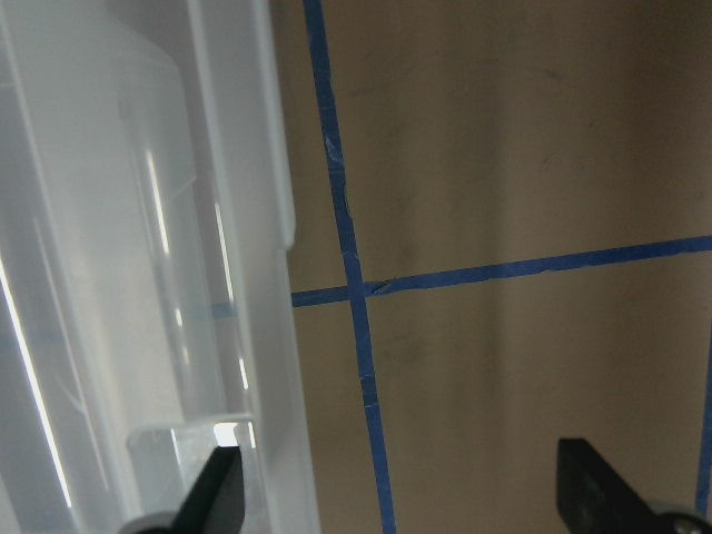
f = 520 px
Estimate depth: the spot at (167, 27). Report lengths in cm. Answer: About 27.8 cm.
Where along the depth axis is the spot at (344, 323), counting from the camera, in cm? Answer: About 33.6 cm.
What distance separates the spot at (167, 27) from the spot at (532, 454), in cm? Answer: About 36.1 cm.
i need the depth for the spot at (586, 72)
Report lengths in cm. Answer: About 29.5 cm.
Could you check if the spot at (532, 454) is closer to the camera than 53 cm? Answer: Yes.
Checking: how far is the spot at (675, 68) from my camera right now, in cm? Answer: About 29.5 cm.
